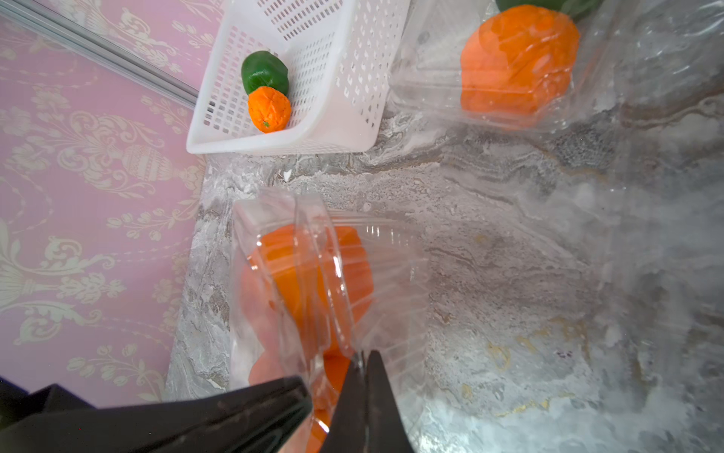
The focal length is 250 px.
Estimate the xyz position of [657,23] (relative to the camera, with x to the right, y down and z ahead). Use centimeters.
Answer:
(17.9, -11.2, 15.4)

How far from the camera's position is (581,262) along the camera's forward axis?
154mm

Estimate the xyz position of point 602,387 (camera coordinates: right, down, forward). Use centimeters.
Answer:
(13.1, 8.4, 13.8)

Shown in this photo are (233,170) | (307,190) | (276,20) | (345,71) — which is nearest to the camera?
(345,71)

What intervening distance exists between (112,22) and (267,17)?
1.275 feet

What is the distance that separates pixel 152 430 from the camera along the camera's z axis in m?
0.07

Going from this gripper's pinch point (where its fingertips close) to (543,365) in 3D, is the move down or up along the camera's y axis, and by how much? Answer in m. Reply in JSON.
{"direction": "down", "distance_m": 0.031}

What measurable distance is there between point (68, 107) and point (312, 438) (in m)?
0.79

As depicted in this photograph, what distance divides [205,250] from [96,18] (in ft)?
1.65

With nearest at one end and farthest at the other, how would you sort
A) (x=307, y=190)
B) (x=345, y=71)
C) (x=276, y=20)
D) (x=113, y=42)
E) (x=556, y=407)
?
(x=556, y=407), (x=345, y=71), (x=307, y=190), (x=276, y=20), (x=113, y=42)

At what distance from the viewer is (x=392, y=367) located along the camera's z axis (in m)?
0.19

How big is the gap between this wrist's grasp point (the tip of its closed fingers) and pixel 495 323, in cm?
12.3

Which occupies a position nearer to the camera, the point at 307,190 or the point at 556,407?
the point at 556,407

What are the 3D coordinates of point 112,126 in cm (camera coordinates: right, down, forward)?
(-57.0, -20.4, 57.9)

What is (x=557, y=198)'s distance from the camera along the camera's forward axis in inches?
6.61

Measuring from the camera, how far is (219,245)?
0.51 metres

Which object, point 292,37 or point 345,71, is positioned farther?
point 292,37

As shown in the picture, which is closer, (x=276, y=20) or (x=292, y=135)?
(x=292, y=135)

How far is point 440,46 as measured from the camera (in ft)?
0.84

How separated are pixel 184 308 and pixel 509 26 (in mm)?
689

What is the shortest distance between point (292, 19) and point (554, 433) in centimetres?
54.8

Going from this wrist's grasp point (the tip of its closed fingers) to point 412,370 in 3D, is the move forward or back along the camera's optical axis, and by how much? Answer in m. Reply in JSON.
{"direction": "forward", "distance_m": 0.101}

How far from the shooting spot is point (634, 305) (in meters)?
0.14

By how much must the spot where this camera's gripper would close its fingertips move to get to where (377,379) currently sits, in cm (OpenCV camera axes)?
(0.4, -0.5, -1.7)

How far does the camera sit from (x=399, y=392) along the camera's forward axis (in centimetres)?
18.9

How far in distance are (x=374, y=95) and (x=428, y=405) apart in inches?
10.09

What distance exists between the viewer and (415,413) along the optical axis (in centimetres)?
19.3
